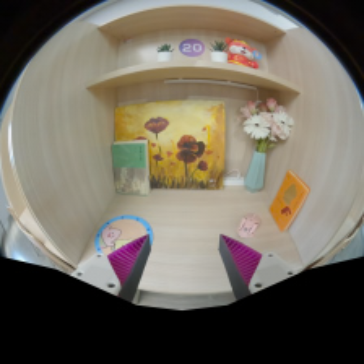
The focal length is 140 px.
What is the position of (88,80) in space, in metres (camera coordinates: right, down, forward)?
(-0.327, -0.352, 0.305)

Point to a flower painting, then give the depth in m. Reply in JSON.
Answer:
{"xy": [171, 143], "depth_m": 0.591}

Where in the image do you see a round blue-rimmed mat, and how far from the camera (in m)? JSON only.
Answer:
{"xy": [124, 233], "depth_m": 0.444}

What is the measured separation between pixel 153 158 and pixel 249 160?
48.1 centimetres

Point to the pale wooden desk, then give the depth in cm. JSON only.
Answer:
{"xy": [182, 228], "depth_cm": 46.8}

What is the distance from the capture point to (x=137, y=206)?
56.4 cm

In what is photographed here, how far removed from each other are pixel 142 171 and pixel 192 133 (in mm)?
266

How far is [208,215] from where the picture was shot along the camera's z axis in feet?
1.698

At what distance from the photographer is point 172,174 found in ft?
2.086

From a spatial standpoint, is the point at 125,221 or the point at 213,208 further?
the point at 213,208

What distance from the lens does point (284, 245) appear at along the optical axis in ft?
1.152

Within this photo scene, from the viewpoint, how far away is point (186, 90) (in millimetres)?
529

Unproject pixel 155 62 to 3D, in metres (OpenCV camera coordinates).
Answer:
(-0.079, -0.344, 0.294)

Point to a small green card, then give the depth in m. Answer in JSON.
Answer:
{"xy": [130, 166], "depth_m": 0.594}

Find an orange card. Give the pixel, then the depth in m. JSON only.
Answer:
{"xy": [290, 199], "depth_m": 0.383}

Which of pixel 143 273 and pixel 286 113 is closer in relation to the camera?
pixel 143 273

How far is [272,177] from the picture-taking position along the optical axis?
563 mm

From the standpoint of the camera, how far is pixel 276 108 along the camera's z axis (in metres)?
0.408

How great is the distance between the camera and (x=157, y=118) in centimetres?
55.6

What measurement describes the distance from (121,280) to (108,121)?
24.52 inches

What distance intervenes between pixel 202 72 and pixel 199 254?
22.55 inches

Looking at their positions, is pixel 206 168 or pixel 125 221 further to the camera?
pixel 206 168
